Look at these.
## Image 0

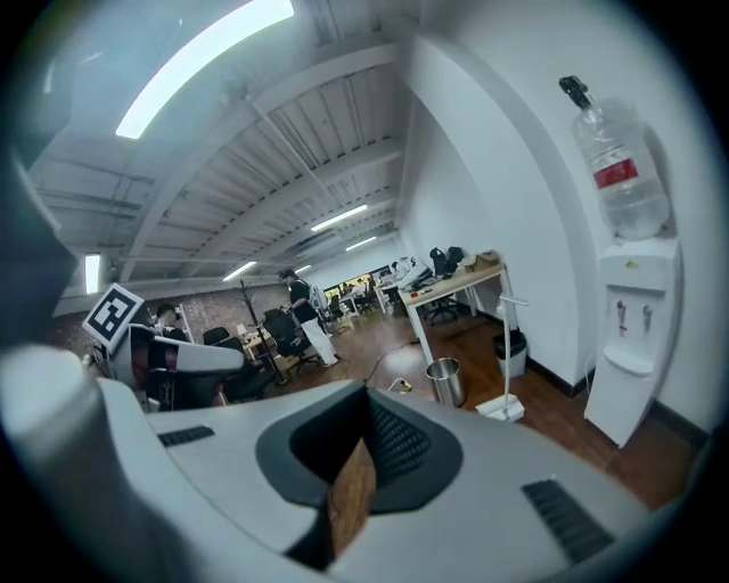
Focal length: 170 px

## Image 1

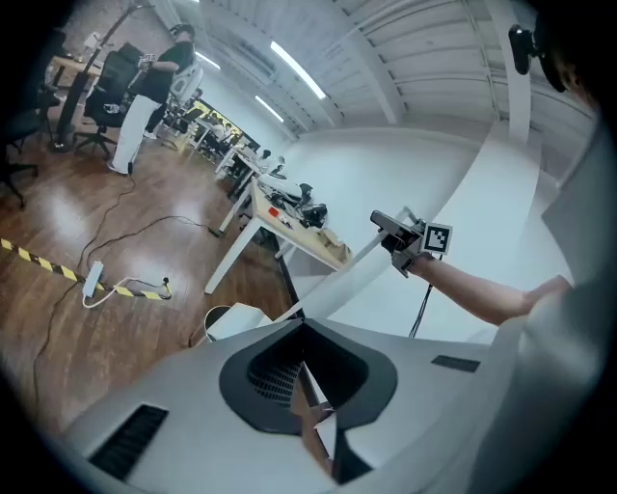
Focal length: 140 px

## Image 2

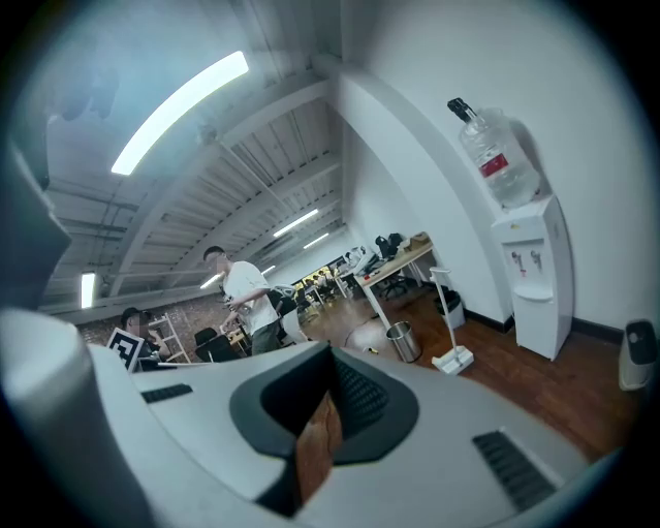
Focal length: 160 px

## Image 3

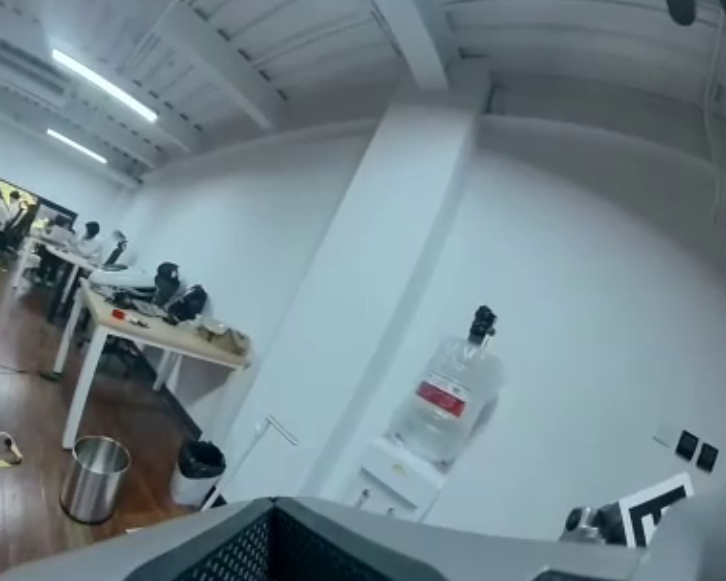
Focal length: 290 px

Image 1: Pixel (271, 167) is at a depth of 11.3 feet.
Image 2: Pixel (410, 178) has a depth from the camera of 3.5 feet.
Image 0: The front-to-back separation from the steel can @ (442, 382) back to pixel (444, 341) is 3.3 feet.
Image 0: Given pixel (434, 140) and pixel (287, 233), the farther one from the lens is pixel (287, 233).
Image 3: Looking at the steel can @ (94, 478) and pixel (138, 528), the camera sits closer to the steel can @ (94, 478).
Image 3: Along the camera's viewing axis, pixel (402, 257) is 4.3 feet out.
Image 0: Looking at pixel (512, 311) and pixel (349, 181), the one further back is pixel (349, 181).
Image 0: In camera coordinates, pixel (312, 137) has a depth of 5.7 feet.
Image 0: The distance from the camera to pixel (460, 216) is 5.7 feet.
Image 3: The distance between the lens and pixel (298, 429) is 3.8 feet.
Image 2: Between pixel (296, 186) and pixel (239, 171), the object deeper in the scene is pixel (296, 186).
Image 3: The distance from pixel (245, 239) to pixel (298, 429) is 5.4 feet.
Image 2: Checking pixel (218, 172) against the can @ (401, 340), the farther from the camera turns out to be pixel (218, 172).
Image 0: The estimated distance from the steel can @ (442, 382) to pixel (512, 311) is 3.5 feet.
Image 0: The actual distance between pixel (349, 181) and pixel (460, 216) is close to 7.6 feet.
